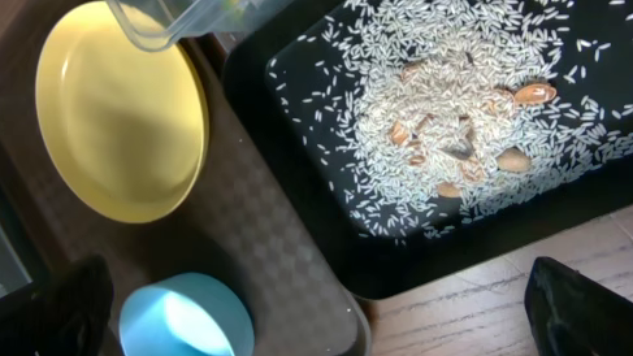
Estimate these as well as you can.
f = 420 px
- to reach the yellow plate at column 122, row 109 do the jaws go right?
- no
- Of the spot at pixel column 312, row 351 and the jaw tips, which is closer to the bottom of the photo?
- the spot at pixel column 312, row 351
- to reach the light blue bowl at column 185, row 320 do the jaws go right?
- no
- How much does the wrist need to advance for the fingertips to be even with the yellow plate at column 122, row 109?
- 26.9 cm
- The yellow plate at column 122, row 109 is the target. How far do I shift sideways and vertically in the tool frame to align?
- 16.7 cm to the left and 5.8 cm down
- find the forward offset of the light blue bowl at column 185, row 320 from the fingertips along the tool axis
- 20.6 cm
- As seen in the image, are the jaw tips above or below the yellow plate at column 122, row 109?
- below
